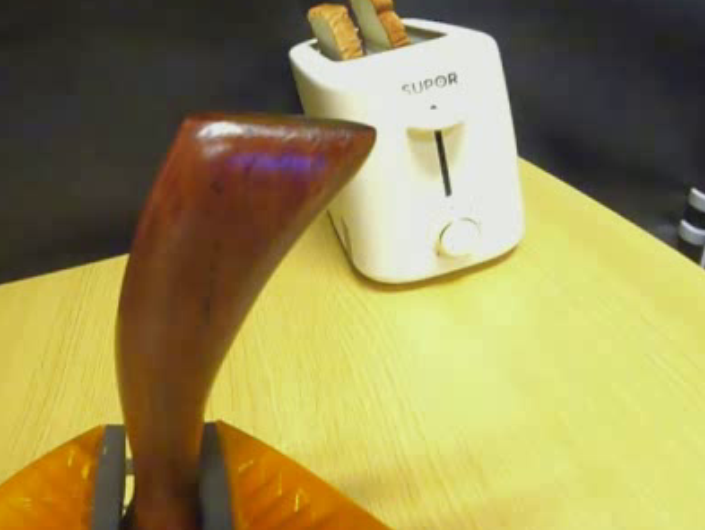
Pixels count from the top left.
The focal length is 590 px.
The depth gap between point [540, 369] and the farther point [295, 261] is 144 millimeters.
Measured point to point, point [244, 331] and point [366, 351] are 90 millimeters apart.
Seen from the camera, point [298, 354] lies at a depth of 363 millimeters.
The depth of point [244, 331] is 391 millimeters.
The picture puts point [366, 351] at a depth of 358 millimeters.
